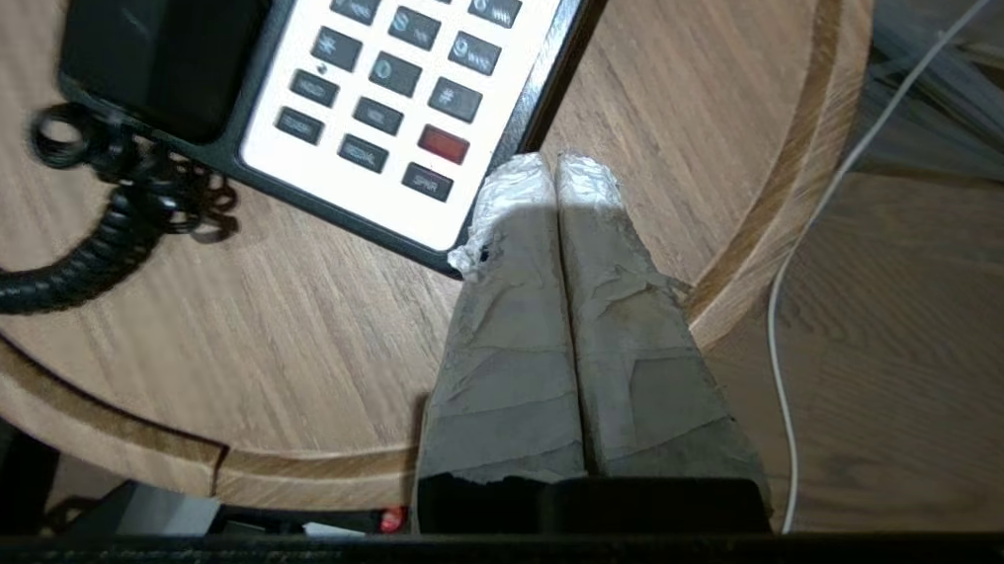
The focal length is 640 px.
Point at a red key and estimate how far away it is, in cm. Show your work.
Position in the image: (439, 142)
Opposite edges: (421, 135), (464, 153)
Size in the image = √((464 − 421)² + (153 − 135)²) = 47 px
Actual size ≈ 1.5 cm
Distance from the camera = focal length × actual size / size in the image = 640 × 1.5 / 47 = 20.4 cm
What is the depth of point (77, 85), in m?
0.180
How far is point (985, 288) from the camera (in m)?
0.790
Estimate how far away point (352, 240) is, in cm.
23.3
